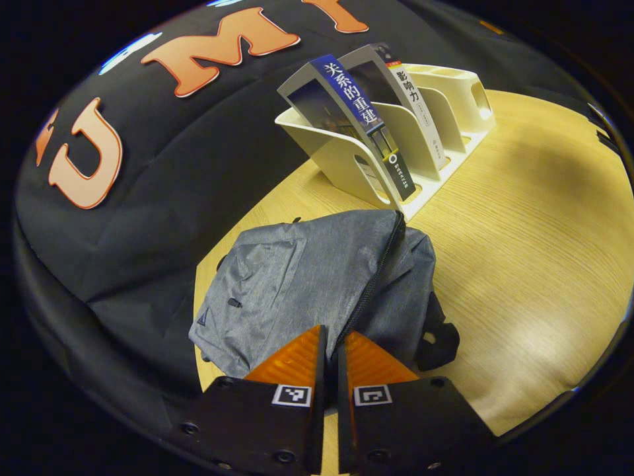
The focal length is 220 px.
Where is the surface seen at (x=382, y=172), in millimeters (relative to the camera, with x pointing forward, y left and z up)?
(200, -66, 77)

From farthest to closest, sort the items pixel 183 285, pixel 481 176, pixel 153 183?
pixel 183 285
pixel 153 183
pixel 481 176

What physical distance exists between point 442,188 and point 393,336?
0.24 meters

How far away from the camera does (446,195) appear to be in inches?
9.59

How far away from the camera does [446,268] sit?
0.19 metres

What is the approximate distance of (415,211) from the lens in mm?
253

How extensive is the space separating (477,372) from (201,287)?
0.64 m

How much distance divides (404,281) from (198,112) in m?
0.58

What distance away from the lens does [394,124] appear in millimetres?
224

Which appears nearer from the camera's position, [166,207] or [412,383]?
[412,383]

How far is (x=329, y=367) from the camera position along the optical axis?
0.09 m

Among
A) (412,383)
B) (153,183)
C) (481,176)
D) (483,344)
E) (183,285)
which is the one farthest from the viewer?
(183,285)

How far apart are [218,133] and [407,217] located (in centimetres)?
50.0

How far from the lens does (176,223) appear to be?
51.8cm

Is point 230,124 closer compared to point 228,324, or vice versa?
point 228,324

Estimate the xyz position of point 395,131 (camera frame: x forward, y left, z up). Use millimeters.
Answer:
(237, -103, 163)

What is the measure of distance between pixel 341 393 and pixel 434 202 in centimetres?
26.9

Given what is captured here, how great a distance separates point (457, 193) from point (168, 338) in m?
0.95

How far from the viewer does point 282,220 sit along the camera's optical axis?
0.48 meters

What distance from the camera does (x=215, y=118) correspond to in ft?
1.34

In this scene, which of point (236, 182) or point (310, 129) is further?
point (236, 182)

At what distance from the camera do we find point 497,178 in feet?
0.67

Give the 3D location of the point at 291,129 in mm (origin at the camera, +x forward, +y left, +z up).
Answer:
(284, 40, 188)
